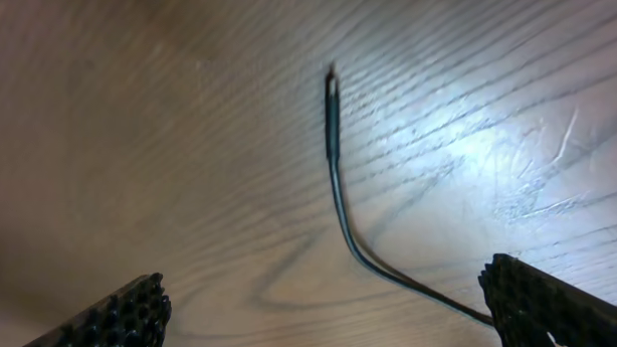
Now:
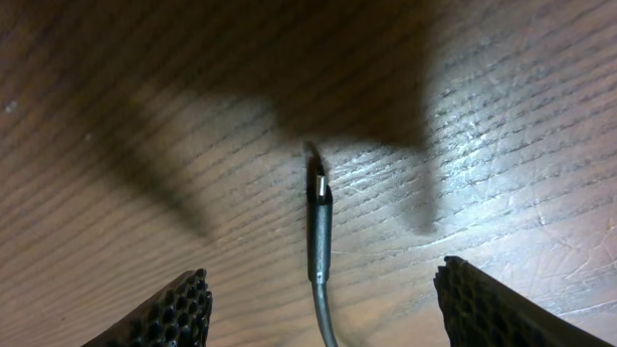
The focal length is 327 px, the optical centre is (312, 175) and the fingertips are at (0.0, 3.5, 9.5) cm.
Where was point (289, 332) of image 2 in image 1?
[316, 230]
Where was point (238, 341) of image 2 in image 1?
[278, 239]
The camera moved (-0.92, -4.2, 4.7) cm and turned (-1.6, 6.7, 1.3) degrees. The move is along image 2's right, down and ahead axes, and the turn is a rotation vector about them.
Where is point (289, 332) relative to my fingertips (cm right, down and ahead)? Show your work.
In image 1: (316, 230)
Lens distortion: small
With the camera's turn undone = (316, 230) rotated by (1.6, -6.7, -1.3) degrees = (279, 221)
Disparity in y = 221 - 332 = -111 px
Pixels from centre = 221 - 175 = 46 px
Depth = (focal length · move down - pixels from centre · move ahead) / disparity = (327 · (-4.2) - 46 · 4.7) / (-111) = (-1373.4 - 216.2) / (-111) = -1589.6 / (-111) = 14.3 cm
Right of the camera = (x - centre x) · depth / focal length = (289 - 312) · 14.3 / 327 = -1.0 cm
Down from the camera = (y - centre y) · depth / focal length = (332 - 175) · 14.3 / 327 = 6.9 cm
Offset = (right, down, depth) - fingertips = (-1.0, 6.9, 14.3) - (0.0, 3.5, 9.5) = (-1.0, 3.4, 4.8) cm
Between the fingers? no
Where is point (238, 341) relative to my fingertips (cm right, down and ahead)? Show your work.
In image 1: (278, 239)
Lens distortion: small
With the camera's turn undone = (278, 239) rotated by (1.6, -6.7, -1.3) degrees = (240, 232)
Disparity in y = 232 - 341 = -109 px
Pixels from centre = 232 - 175 = 57 px
Depth = (focal length · move down - pixels from centre · move ahead) / disparity = (327 · (-4.2) - 57 · 4.7) / (-109) = (-1373.4 - 267.9) / (-109) = -1641.3 / (-109) = 15.1 cm
Right of the camera = (x - centre x) · depth / focal length = (238 - 312) · 15.1 / 327 = -3.4 cm
Down from the camera = (y - centre y) · depth / focal length = (341 - 175) · 15.1 / 327 = 7.7 cm
Offset = (right, down, depth) - fingertips = (-3.4, 7.7, 15.1) - (0.0, 3.5, 9.5) = (-3.4, 4.2, 5.6) cm
Between the fingers? no
